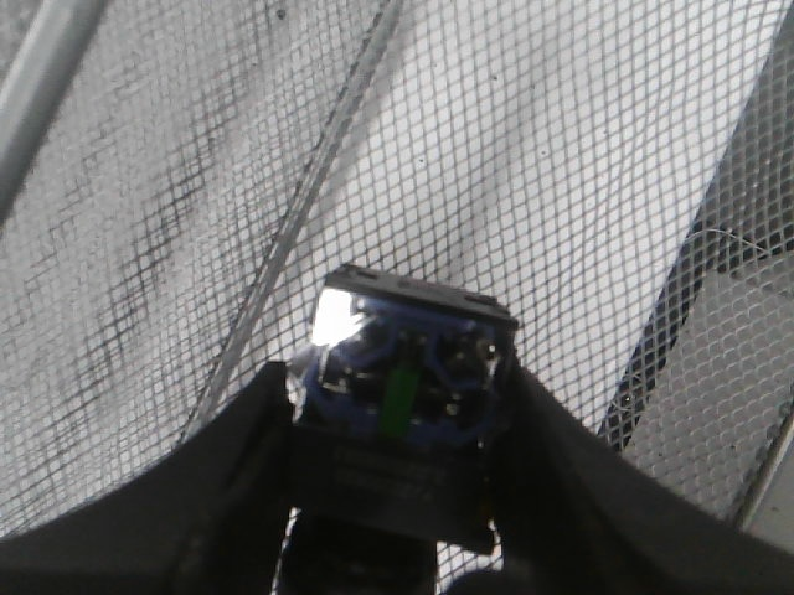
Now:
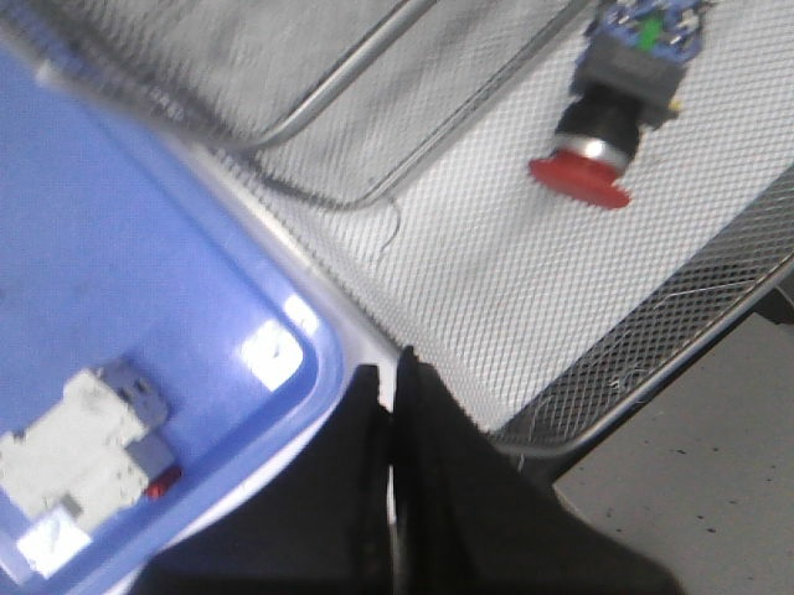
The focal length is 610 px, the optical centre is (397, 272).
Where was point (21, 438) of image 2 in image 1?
out of view
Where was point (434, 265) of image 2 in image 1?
out of view
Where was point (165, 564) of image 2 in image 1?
on the gripper
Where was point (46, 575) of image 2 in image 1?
out of view
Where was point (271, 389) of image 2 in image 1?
out of view
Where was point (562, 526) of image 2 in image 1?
on the gripper
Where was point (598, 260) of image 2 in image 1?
hidden
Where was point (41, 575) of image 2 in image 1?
out of view
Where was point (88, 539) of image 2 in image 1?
out of view
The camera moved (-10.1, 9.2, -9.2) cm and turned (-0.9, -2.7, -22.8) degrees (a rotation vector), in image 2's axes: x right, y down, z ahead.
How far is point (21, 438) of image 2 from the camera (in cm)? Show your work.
Match in image 1: out of view, so can't triangulate
Depth ≈ 29.5 cm
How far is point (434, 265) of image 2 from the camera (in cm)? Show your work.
Match in image 1: out of view, so can't triangulate
Depth ≈ 32.3 cm
